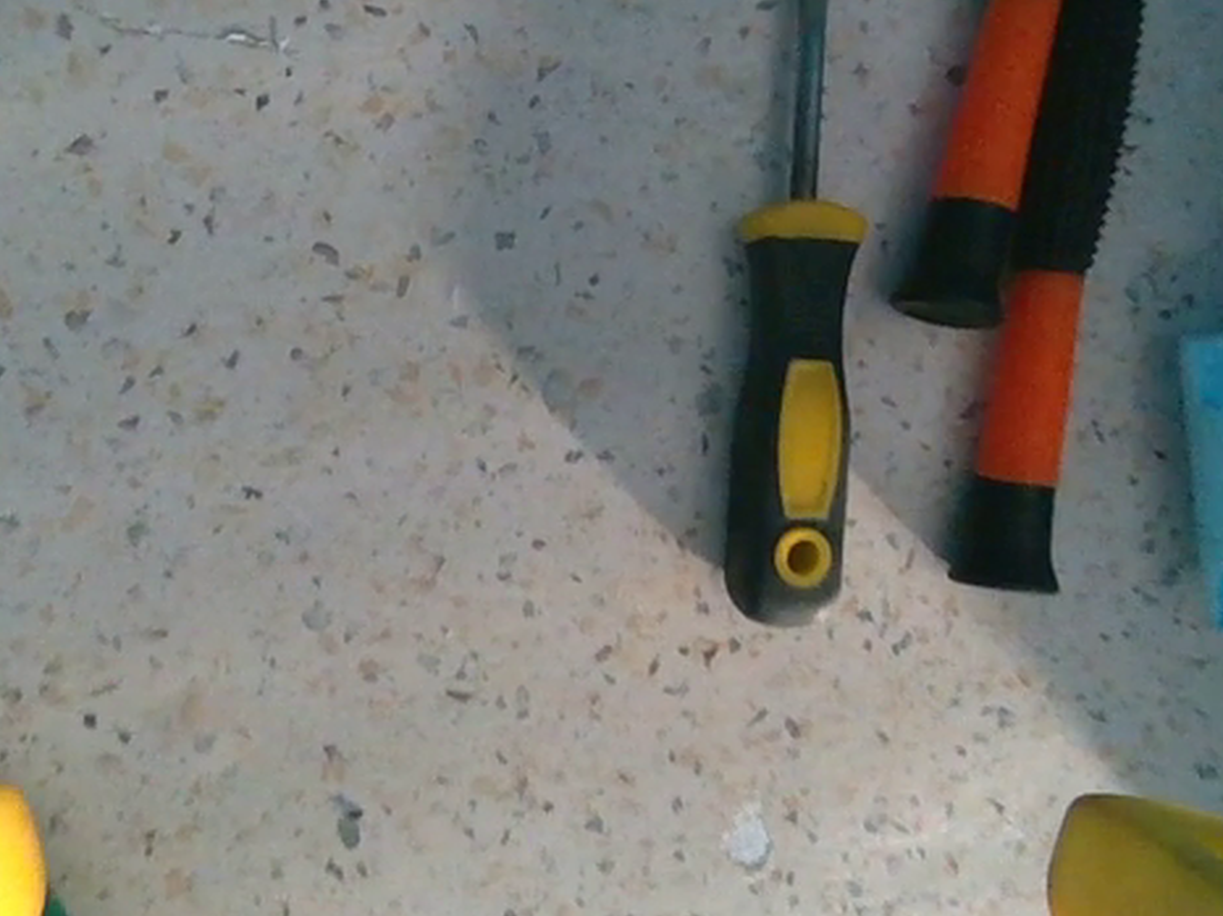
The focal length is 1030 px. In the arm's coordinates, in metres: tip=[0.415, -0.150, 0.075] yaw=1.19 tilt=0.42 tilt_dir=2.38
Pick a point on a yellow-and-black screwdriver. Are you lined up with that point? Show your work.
Yellow-and-black screwdriver: at (786, 499)
Going straight down, the gripper lands at: (475, 668)
Offset right in the picture ≈ 0.042 m
Offset up in the picture ≈ 0.027 m
Picture right, in the arm's axes = (cos(yaw), sin(yaw)) = (cos(1.19), sin(1.19)) = (0.372, 0.928)
Picture up, in the arm's axes = (-sin(yaw), cos(yaw)) = (-0.928, 0.372)
Move = offset right * picture right + offset up * picture up = 0.042 * (0.372, 0.928) + 0.027 * (-0.928, 0.372) = (-0.009, 0.049) m
New position = tip + move = (0.415, -0.150) + (-0.009, 0.049) = (0.406, -0.101) m
Length of the move = sqrt((-0.009)^2 + 0.049^2) = 0.050 m
Lined up (within 0.02 m)? 0.050 >= 0.02, so no
